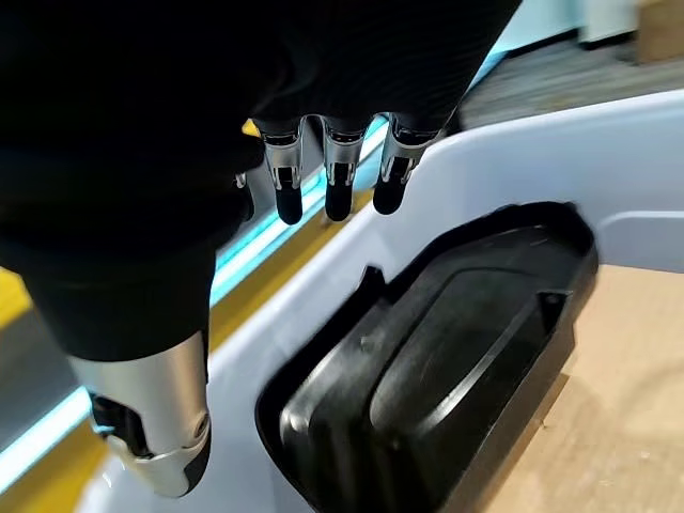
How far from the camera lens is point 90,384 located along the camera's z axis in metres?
0.075

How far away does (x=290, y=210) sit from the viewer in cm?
18.7

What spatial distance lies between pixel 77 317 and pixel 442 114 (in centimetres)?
9.3

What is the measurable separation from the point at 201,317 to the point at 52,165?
0.039 meters

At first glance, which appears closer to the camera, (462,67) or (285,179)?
(462,67)

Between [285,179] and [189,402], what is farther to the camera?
[285,179]

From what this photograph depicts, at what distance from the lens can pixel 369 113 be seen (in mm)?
80

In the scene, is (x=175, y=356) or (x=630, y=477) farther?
(x=630, y=477)

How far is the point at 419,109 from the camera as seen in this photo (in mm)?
80

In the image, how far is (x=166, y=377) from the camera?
0.251 ft

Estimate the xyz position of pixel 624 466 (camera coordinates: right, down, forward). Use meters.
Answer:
(0.158, 0.102, 0.176)

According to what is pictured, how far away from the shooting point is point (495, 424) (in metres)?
0.173

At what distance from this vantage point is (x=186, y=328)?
7.3 cm

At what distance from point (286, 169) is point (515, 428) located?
0.179m

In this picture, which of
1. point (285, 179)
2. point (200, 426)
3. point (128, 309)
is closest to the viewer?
point (128, 309)

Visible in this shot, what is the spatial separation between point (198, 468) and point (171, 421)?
0.025 m

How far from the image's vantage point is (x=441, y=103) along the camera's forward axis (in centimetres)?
7.9

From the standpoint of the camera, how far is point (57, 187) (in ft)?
0.153

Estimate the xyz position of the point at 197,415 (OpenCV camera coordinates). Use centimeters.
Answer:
(-3.3, 3.7, 8.8)

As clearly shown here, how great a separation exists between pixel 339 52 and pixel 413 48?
0.56 inches

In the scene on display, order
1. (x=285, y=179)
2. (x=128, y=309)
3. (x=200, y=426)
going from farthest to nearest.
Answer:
(x=285, y=179) > (x=200, y=426) > (x=128, y=309)

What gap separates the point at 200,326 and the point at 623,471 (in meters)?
0.229

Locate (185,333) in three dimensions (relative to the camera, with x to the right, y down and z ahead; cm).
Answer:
(-3.1, 1.3, 7.4)
